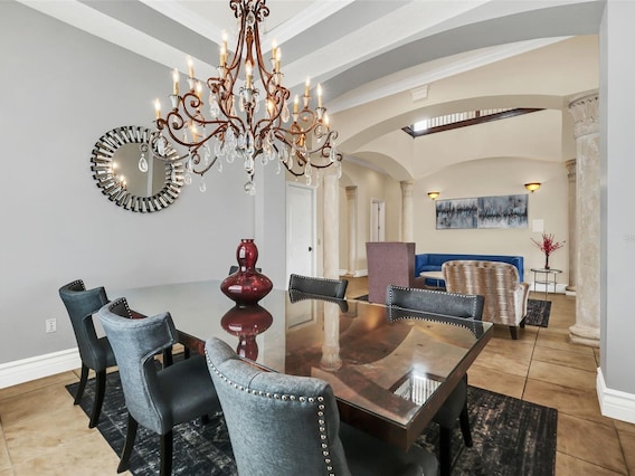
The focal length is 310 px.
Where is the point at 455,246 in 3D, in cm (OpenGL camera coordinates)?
(335, -21, -777)

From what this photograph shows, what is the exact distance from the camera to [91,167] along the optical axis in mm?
2642

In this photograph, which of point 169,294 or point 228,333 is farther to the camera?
point 169,294

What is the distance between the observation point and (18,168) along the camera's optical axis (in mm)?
2285

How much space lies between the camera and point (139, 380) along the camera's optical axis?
120 cm

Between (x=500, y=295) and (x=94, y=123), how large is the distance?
4.17 meters

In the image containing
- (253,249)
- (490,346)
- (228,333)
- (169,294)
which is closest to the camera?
(228,333)

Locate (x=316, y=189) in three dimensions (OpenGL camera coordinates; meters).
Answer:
(-0.02, 0.95, -6.14)

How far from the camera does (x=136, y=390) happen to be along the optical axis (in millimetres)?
1229

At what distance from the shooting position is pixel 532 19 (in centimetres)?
217

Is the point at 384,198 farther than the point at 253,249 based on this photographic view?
Yes

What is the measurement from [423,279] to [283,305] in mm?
3614

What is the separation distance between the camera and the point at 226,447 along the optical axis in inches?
63.4

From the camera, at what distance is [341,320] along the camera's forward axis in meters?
1.60

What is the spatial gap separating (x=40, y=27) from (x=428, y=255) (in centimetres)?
698

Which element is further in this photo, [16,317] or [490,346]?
[490,346]

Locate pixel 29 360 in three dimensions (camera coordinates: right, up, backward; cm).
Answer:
(-223, -95, -234)

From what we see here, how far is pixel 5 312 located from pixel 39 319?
218mm

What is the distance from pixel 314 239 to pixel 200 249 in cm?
279

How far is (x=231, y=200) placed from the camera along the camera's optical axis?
12.1 feet

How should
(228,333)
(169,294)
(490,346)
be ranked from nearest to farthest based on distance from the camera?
(228,333)
(169,294)
(490,346)

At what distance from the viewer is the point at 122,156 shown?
2.84 meters

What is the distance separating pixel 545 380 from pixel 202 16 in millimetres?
4074
